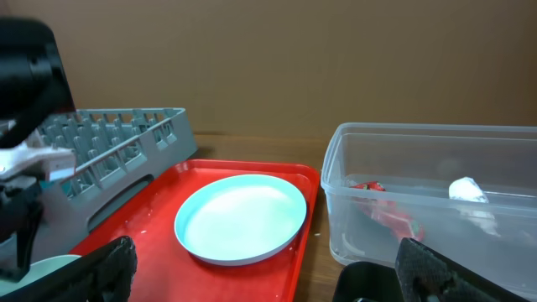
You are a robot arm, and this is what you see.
The plate at (239, 218) lies ahead of the gripper tips, along the gripper axis, by 25cm.
The left/right displacement of the plate at (239, 218) relative to the tool tip is 4cm left.
